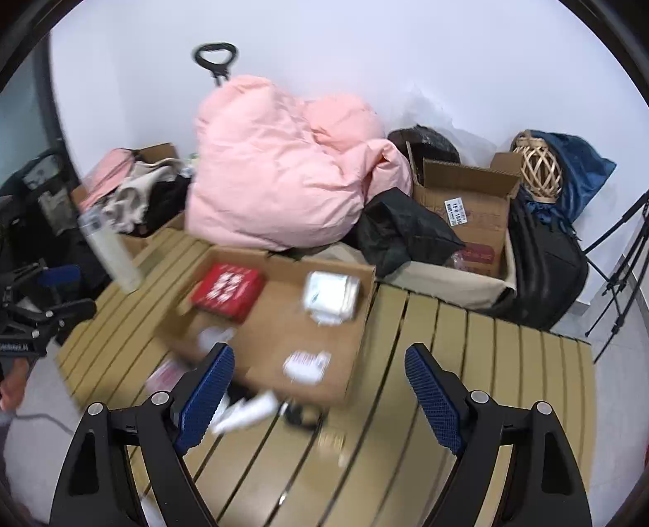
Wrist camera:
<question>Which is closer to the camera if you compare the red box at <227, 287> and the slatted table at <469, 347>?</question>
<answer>The slatted table is nearer.</answer>
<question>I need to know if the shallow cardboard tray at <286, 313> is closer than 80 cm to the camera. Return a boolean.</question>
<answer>true</answer>
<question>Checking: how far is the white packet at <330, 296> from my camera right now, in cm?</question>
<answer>I'd say 39 cm.</answer>
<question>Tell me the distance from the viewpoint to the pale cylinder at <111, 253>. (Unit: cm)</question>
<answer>Roughly 41 cm.</answer>
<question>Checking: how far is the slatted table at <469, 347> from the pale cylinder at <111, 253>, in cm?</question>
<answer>About 72 cm apart.</answer>
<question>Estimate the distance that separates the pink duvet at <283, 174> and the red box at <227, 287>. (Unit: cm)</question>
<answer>Just about 23 cm.</answer>
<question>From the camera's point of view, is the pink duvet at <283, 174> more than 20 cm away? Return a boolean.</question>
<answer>true</answer>
